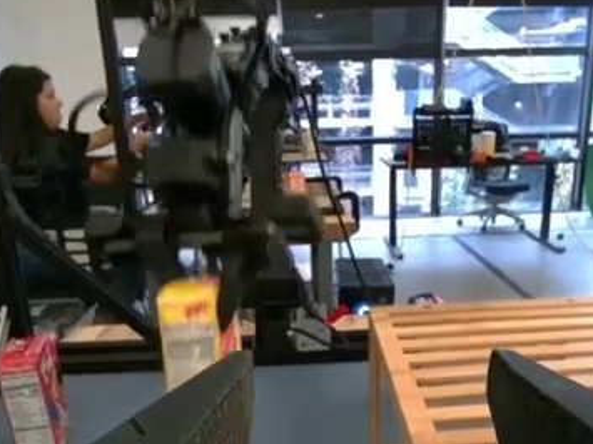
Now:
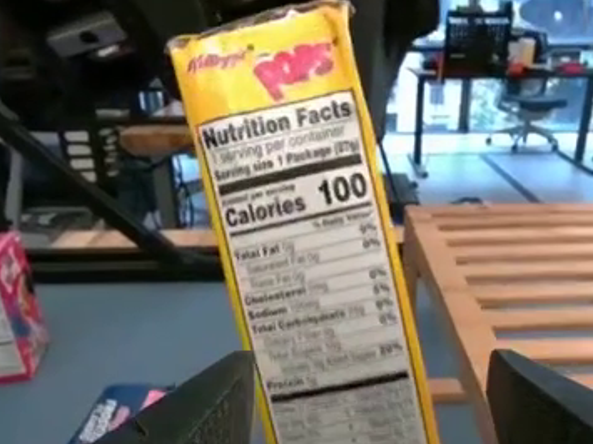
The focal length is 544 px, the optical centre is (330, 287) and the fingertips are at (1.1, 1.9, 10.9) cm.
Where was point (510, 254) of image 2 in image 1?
[444, 343]
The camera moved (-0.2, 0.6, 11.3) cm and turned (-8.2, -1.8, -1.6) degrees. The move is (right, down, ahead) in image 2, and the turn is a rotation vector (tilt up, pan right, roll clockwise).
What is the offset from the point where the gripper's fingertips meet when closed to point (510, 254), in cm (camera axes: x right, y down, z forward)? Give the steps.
Same point in image 1: (444, 343)
Lens distortion: small
With the camera's turn undone = (444, 343) rotated by (8.2, 1.8, 1.6) degrees = (461, 268)
Disparity in x = 461 - 510 = -49 px
Pixels from centre = 461 - 330 = 131 px
Depth = (focal length * move right - pixels from centre * move ahead) / disparity = (544 * (-0.2) - 131 * 11.3) / (-49) = (-108.8 - 1480.3) / (-49) = -1589.1 / (-49) = 32.4 cm
Right of the camera = (x - centre x) * depth / focal length = (510 - 330) * 32.4 / 544 = 10.7 cm
Down from the camera = (y - centre y) * depth / focal length = (254 - 287) * 32.4 / 544 = -2.0 cm
From the fingertips = (right, down, depth) - fingertips = (10.7, -2.0, 32.4) - (1.1, 1.9, 10.9) = (9.6, -3.9, 21.5) cm
Would the fingertips close on that exact spot? no
